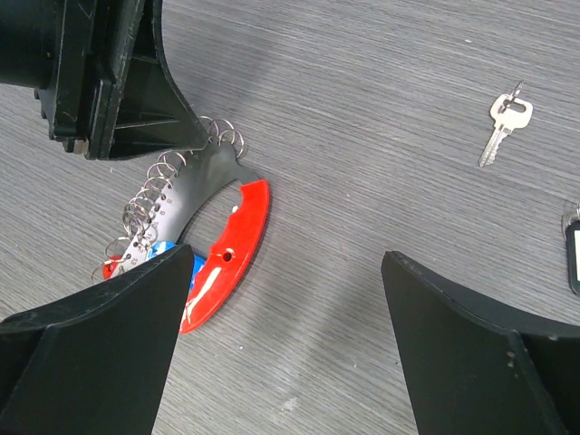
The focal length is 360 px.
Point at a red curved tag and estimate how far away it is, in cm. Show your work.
Pixel: (232, 251)
Edges: (191, 331), (267, 181)
Span in pixels = sqrt((267 - 191)^2 + (331 - 181)^2) = 168 px
Real span: about 11.4 cm
Distance = focal length * real span / span in pixels = 360 * 11.4 / 168 = 24.4 cm
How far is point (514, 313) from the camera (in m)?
0.082
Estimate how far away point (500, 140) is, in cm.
23.1
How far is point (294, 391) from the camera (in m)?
0.226
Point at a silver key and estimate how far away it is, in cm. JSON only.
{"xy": [510, 120], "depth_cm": 23.2}
